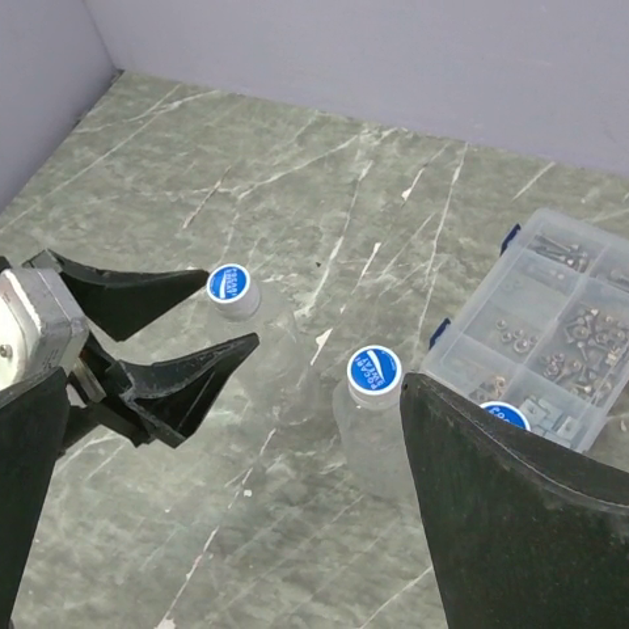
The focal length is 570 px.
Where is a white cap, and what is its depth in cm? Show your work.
Pixel: (375, 372)
Endpoints: (375, 345), (375, 409)
Apparent size = 409 - 345 = 64 px
Physical size ~ 3.5 cm
Distance = focal length * physical size / apparent size = 570 * 3.5 / 64 = 31.2 cm
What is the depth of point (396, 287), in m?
0.571
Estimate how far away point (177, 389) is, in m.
0.325
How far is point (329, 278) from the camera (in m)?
0.597
